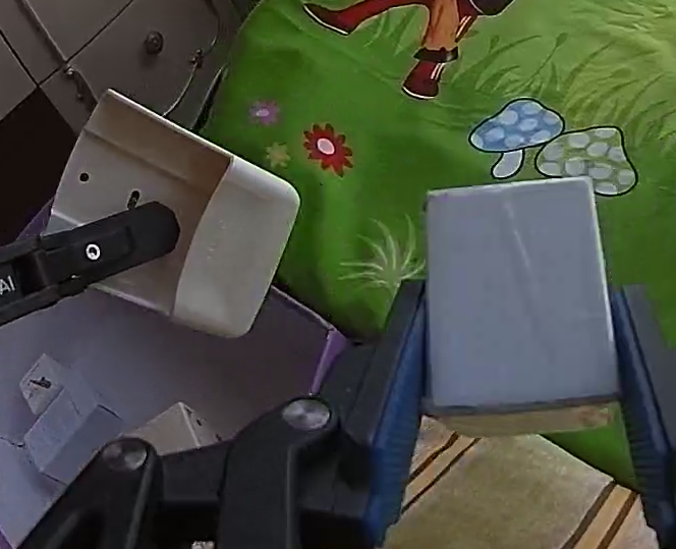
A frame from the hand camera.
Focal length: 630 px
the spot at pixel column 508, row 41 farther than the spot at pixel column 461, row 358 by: 27.9 cm
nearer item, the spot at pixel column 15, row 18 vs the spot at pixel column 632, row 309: The spot at pixel column 632, row 309
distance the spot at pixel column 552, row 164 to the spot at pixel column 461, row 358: 24.3 cm
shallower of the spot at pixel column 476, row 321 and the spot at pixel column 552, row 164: The spot at pixel column 476, row 321
